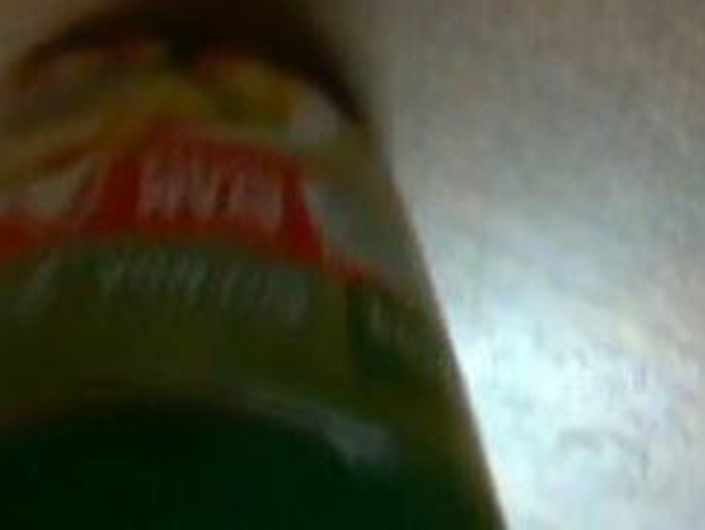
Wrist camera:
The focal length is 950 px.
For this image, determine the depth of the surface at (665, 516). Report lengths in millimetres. 186
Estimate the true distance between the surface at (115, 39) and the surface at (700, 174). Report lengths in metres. 0.081
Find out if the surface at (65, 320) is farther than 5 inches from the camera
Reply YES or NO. NO
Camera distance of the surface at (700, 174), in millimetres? 136
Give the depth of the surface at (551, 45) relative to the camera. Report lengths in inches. 4.8
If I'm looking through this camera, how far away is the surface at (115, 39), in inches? 4.4
